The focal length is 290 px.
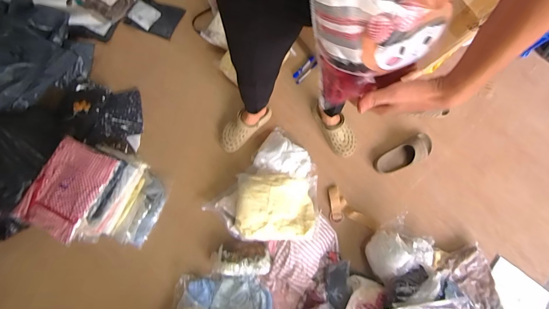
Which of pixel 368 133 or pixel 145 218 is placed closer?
pixel 145 218

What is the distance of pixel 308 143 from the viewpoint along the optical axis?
124.2 centimetres

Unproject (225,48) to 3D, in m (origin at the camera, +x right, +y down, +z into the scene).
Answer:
(-0.214, -0.461, 1.270)

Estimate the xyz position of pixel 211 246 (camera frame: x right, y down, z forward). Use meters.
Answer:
(-0.246, 0.359, 1.136)

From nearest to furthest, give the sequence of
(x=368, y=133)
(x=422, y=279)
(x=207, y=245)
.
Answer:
1. (x=422, y=279)
2. (x=207, y=245)
3. (x=368, y=133)

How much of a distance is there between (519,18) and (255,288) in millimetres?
1054

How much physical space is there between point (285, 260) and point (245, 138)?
19.97 inches

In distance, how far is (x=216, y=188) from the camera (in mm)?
1191

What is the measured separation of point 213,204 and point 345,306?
24.14 inches

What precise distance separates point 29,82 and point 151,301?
97.6 centimetres

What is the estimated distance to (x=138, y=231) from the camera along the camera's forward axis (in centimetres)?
113.9

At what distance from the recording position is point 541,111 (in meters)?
1.244

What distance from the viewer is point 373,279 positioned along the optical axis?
1098 mm

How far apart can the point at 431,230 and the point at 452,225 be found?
0.321 ft

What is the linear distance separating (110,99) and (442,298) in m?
1.491

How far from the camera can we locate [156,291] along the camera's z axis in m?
1.168

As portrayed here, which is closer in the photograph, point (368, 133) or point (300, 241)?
point (300, 241)

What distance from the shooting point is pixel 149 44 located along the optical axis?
4.394ft

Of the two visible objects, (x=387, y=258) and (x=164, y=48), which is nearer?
(x=387, y=258)

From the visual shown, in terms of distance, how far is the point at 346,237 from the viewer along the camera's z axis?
3.804ft

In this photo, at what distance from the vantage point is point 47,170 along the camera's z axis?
0.998 m

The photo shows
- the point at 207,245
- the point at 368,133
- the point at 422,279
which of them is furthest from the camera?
the point at 368,133

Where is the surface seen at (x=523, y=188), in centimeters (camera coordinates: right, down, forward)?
(99.8, 13.8, 116.9)
